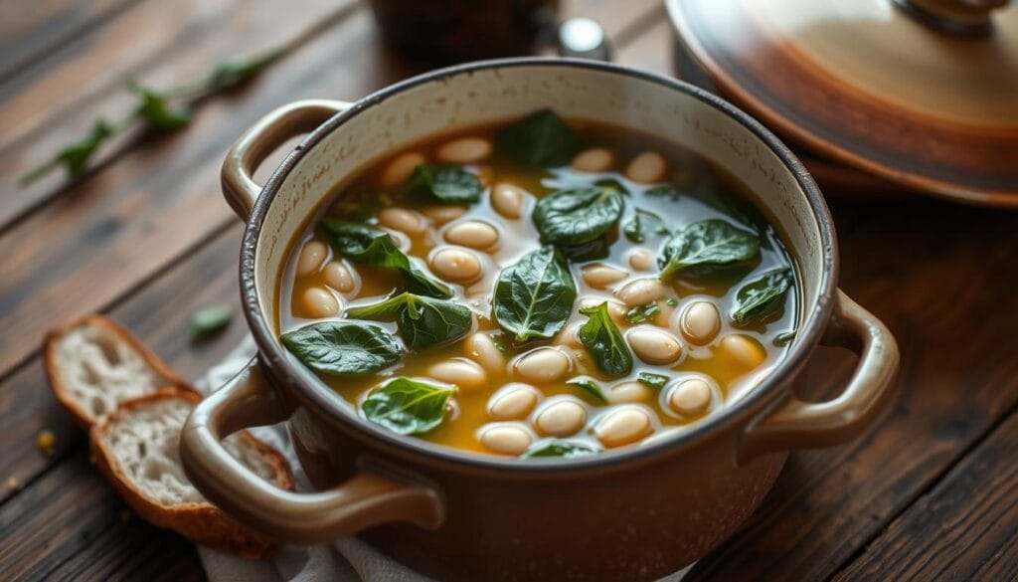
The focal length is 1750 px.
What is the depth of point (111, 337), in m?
0.704
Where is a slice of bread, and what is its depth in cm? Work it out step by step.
Location: (164, 475)
Edges: (104, 420), (271, 546)
Apparent size = √((271 − 104)² + (546 − 420)²) = 209 px
Actual size ≈ 7.8 cm
Depth = focal length × actual size / apparent size = 1750 × 7.8 / 209 = 65.3 cm
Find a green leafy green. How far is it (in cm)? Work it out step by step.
Location: (379, 254)
Edges: (323, 219), (451, 295)
Apparent size = √((451 − 323)² + (295 − 219)²) = 149 px
Actual size ≈ 5.4 cm
Depth = focal length × actual size / apparent size = 1750 × 5.4 / 149 = 63.4 cm
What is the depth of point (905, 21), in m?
0.706
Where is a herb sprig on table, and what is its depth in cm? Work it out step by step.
Location: (155, 112)
Edges: (18, 181), (283, 49)
Apparent size = √((283 − 18)² + (181 − 49)²) = 296 px
Actual size ≈ 13.6 cm
Depth = focal length × actual size / apparent size = 1750 × 13.6 / 296 = 80.4 cm
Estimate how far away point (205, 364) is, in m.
0.706
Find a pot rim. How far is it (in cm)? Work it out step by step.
Location: (538, 465)
Edges: (245, 293), (835, 282)
Apparent size = √((835 − 245)² + (293 − 282)²) = 590 px
Actual size ≈ 18.5 cm
Depth = focal length × actual size / apparent size = 1750 × 18.5 / 590 = 54.9 cm
